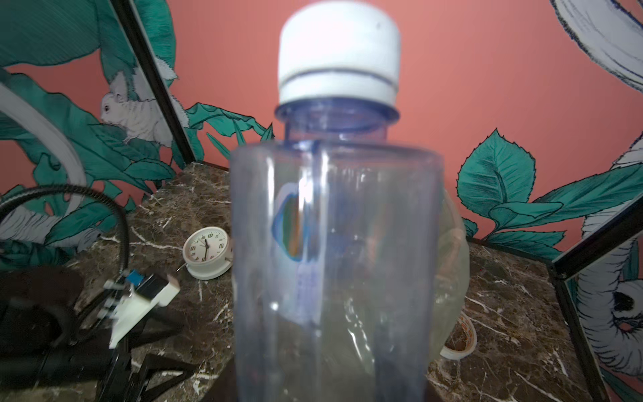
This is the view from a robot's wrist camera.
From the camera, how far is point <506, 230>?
The camera is 58.7 centimetres from point <506, 230>.

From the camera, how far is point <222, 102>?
The camera is 67.3 centimetres from point <222, 102>.

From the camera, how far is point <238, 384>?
The camera is 6.9 centimetres from point <238, 384>.

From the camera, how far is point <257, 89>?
The camera is 60.4 centimetres from point <257, 89>.

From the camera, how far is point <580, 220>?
The camera is 50.5 centimetres from point <580, 220>.

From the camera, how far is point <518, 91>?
The camera is 41.2 centimetres from point <518, 91>.

